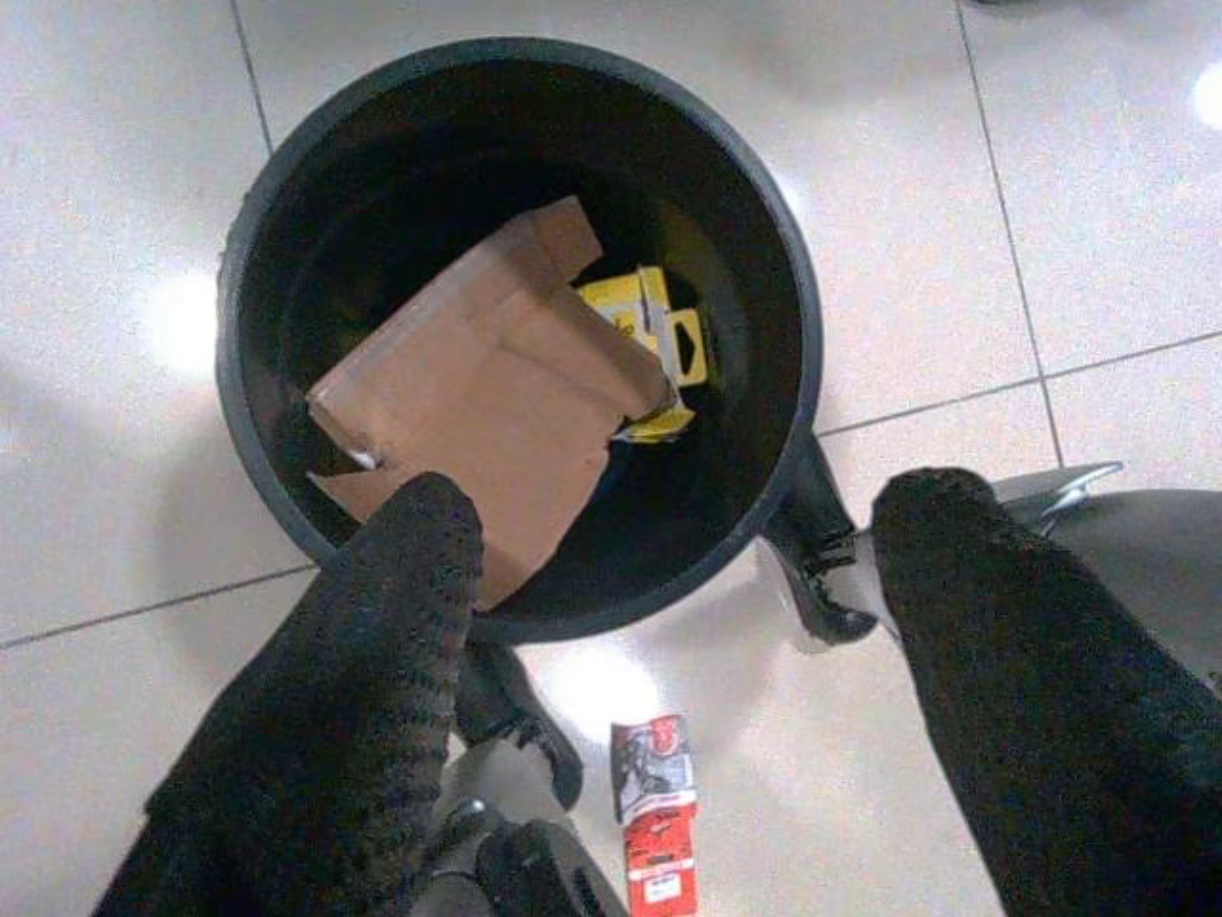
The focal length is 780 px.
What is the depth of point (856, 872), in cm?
59.9
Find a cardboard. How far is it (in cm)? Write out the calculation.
Position in the image: (499, 386)
Opposite edges: (410, 301), (587, 499)
Span in the image = √((587 − 410)² + (499 − 301)²) = 266 px
Actual span ≈ 13.6 cm
Distance = focal length × actual span / span in the image = 780 × 13.6 / 266 = 39.9 cm
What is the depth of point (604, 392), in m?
0.426
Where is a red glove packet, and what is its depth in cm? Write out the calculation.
Position in the image: (652, 755)
Opposite edges: (624, 823), (694, 814)
Span in the image = √((694 − 624)² + (823 − 814)²) = 71 px
Actual span ≈ 5.2 cm
Distance = focal length × actual span / span in the image = 780 × 5.2 / 71 = 57.1 cm
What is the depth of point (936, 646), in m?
0.085
